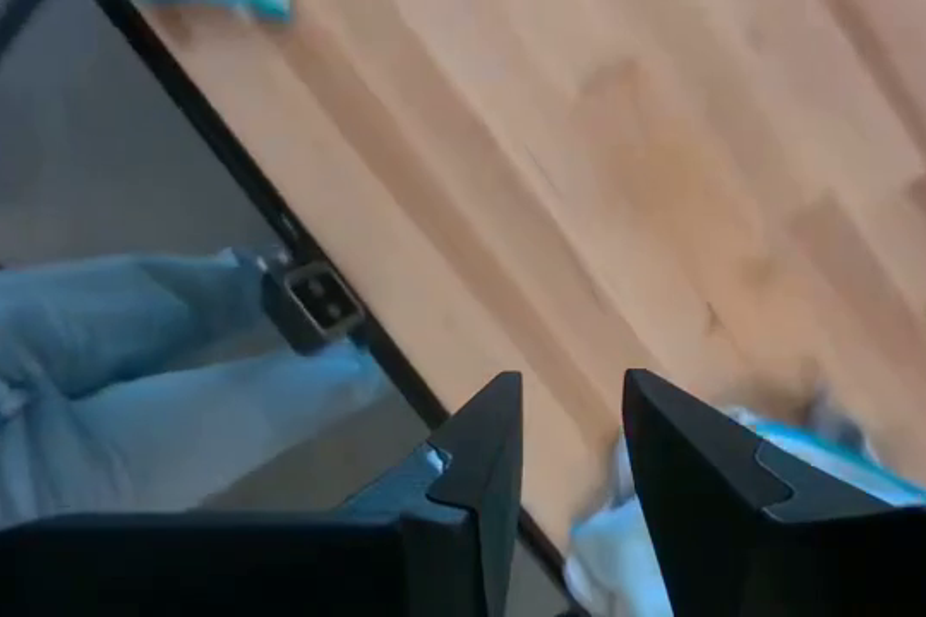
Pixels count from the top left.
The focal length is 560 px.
How far away along the pointing direction is the cloth near (611, 564) from the gripper fingertips?
Answer: About 18.0 cm, forward only.
For a straight-on approach to the cloth near (611, 564), what lateral and vertical repositioning does the gripper need first?
Answer: The offset is 3.6 cm to the right and 22.5 cm down.
